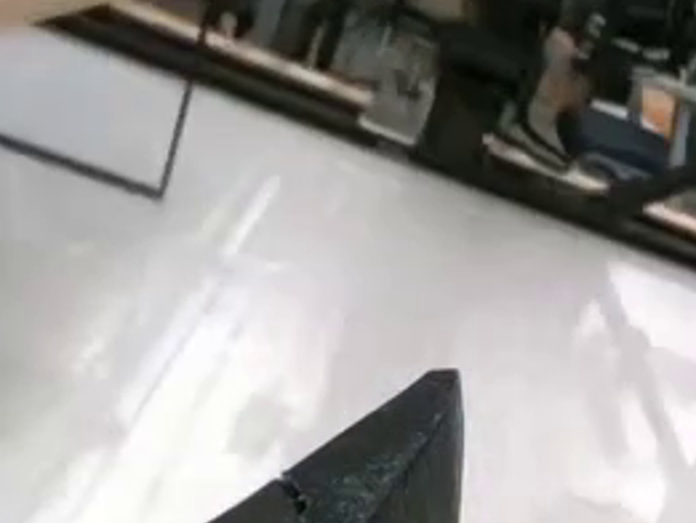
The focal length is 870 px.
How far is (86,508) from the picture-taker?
1.055 ft

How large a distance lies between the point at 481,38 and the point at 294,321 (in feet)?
1.145

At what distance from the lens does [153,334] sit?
43.0cm

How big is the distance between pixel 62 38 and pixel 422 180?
31.8 cm

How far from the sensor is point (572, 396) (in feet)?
1.628

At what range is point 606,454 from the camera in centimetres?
44.8

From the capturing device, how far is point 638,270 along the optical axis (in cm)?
73.6

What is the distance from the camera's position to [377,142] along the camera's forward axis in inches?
31.41

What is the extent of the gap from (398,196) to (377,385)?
288mm

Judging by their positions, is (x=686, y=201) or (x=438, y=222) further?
(x=686, y=201)

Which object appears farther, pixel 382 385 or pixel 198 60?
pixel 198 60

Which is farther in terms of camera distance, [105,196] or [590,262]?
[590,262]

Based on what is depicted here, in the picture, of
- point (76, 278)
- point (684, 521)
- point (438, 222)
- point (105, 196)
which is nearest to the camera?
point (684, 521)

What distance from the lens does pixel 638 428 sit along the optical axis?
0.485 metres

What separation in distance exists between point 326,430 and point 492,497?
80 millimetres

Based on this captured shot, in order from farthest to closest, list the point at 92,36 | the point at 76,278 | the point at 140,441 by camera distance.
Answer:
1. the point at 92,36
2. the point at 76,278
3. the point at 140,441

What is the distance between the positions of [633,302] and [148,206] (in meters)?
0.366

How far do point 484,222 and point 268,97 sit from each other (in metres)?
0.228

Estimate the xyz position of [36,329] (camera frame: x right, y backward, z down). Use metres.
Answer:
(-0.129, -0.406, 0.029)

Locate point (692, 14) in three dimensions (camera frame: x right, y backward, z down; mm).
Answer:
(240, -575, -175)

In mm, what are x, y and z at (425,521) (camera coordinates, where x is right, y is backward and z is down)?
(8, -84, 25)

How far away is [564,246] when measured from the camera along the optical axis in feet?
2.402

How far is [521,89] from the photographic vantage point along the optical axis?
0.728 m
